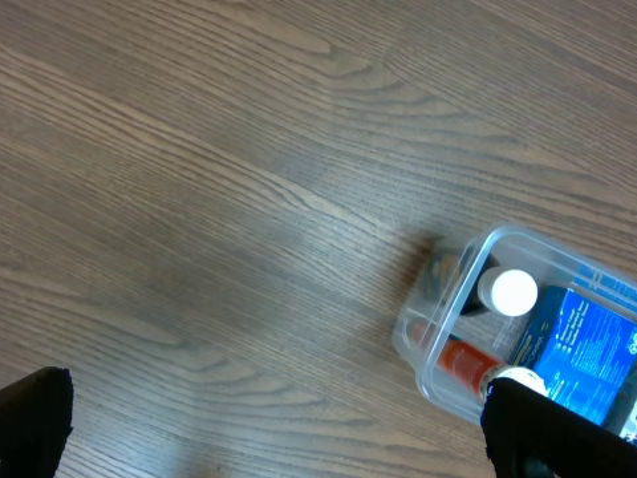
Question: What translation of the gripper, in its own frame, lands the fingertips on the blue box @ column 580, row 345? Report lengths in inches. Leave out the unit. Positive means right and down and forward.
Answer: 10.0, 6.4, 8.3

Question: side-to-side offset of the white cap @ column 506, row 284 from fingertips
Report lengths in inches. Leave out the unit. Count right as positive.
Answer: 5.6

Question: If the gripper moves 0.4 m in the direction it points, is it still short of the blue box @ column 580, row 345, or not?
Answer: No

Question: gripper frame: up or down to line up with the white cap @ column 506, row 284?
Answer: down

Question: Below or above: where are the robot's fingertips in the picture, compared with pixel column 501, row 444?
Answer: Above

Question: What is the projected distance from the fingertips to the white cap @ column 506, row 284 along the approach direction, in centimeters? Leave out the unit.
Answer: 15.7

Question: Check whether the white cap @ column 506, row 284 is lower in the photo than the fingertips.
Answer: No

